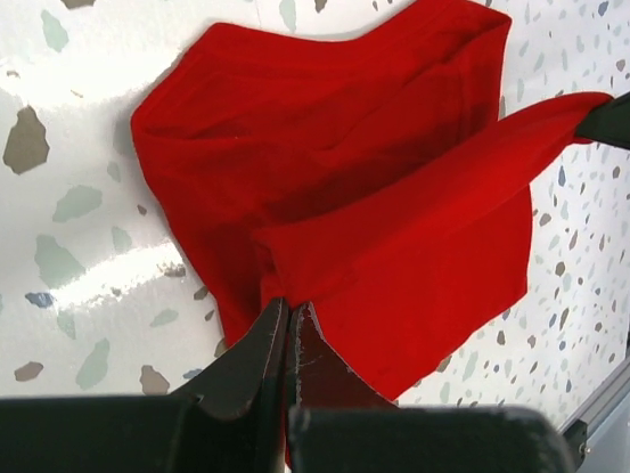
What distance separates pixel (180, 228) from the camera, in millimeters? 205 millimeters
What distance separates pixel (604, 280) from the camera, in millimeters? 532 millimeters
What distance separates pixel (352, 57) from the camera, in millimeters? 242 millimeters
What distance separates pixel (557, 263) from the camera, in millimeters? 451 millimeters
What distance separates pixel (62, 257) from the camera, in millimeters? 184 millimeters
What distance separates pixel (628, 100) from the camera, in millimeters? 243 millimeters
